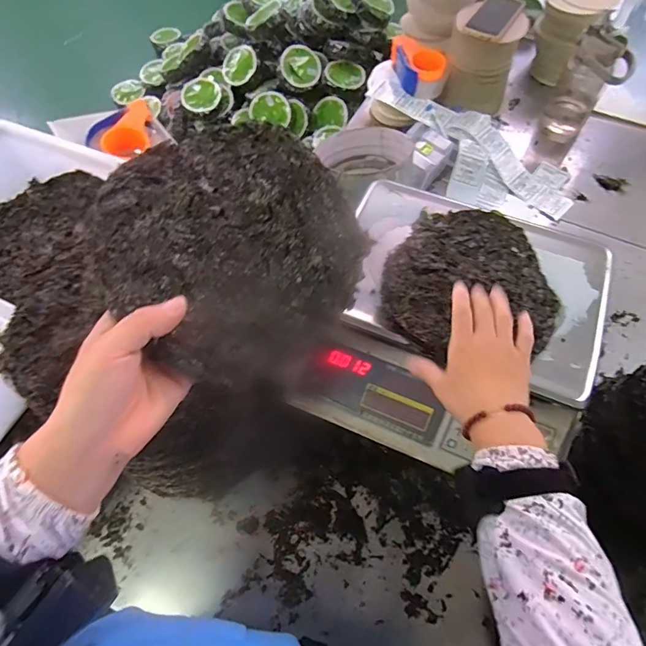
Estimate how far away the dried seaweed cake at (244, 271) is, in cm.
31.7
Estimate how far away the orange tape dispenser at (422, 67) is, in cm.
101.6
